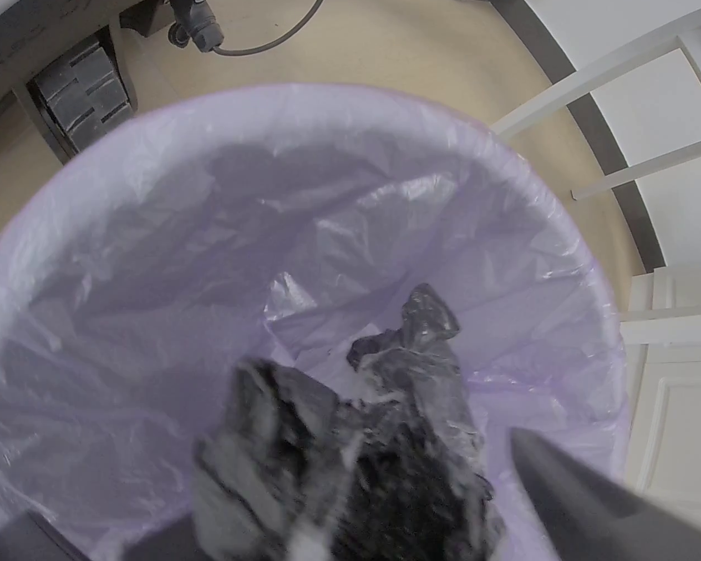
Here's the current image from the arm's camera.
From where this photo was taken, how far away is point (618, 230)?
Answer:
around 718 millimeters
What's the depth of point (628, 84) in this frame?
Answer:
around 501 millimeters
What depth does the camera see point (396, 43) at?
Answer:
around 422 millimeters
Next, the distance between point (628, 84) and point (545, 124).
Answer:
around 353 millimeters
